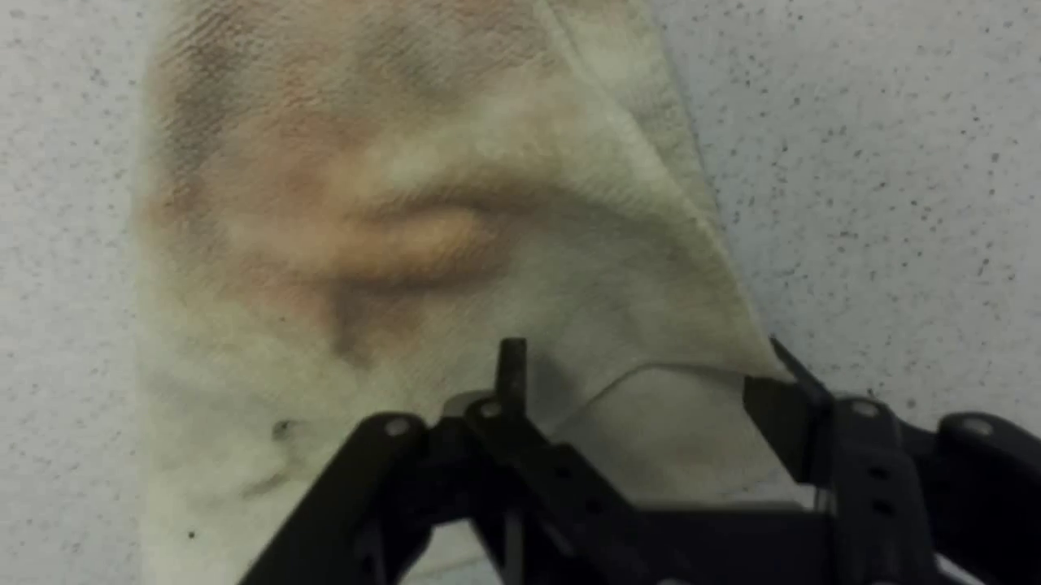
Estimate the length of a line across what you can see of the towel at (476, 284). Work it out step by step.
True size ≈ 17.9 cm
Opposite edges: (138, 294), (734, 277)
Size in the image = √((734 − 138)² + (294 − 277)²) = 596 px
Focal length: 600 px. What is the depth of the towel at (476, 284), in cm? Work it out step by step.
Distance = focal length × true size / size in the image = 600 × 17.9 / 596 = 18.0 cm
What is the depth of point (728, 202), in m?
0.17
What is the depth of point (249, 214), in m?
0.18
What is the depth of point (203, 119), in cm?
16.8
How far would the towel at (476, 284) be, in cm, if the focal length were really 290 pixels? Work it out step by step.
Distance = focal length × true size / size in the image = 290 × 17.9 / 596 = 8.7 cm
